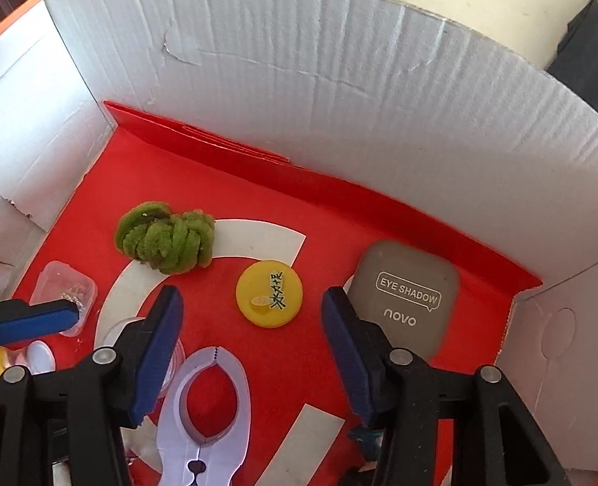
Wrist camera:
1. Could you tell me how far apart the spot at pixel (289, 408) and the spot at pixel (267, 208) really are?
Around 12.4 cm.
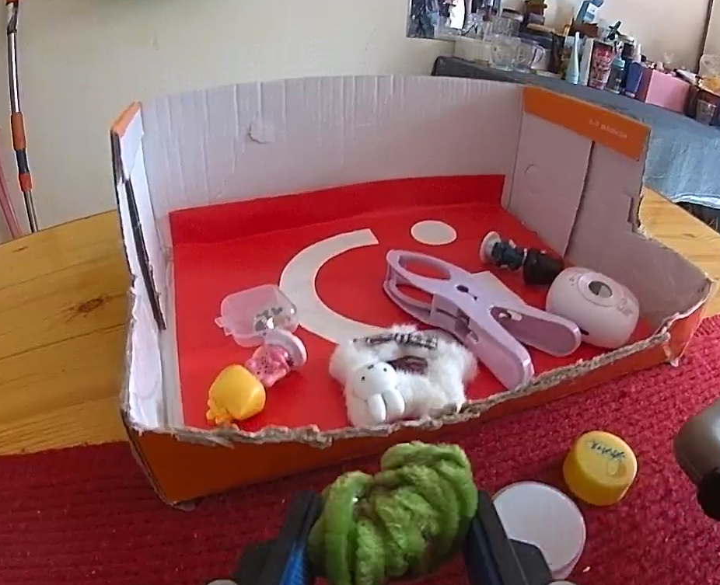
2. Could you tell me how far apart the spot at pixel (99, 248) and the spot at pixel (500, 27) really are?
Around 123.4 cm.
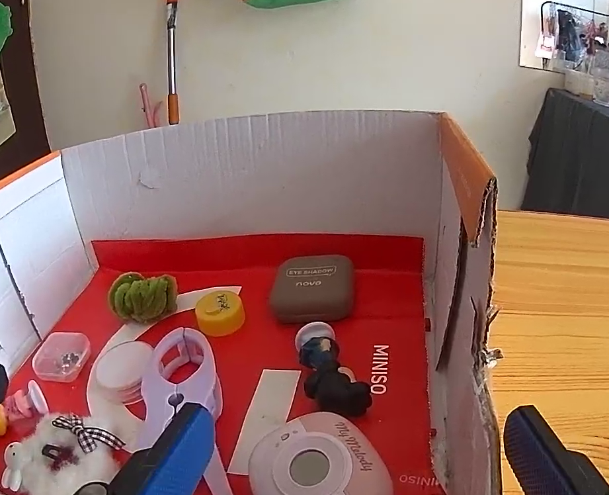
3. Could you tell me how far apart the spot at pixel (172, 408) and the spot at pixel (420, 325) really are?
Around 13.3 cm.
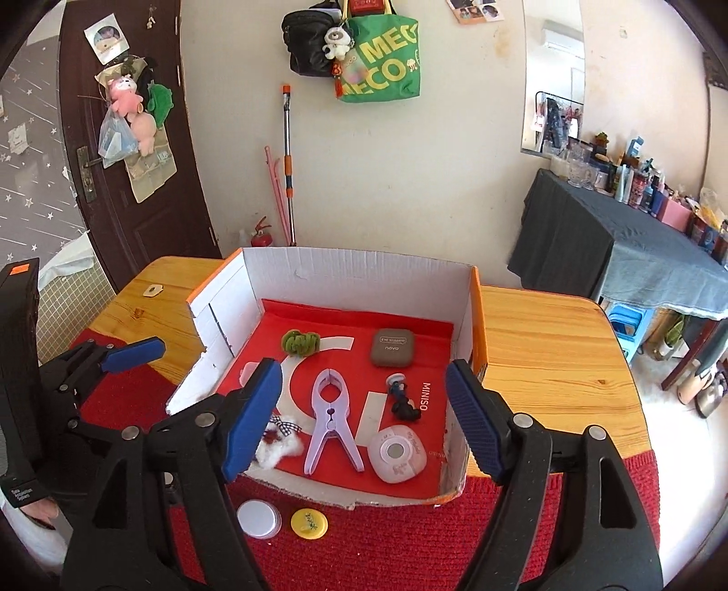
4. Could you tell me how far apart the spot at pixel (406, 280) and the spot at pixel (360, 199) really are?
Around 105.3 cm.
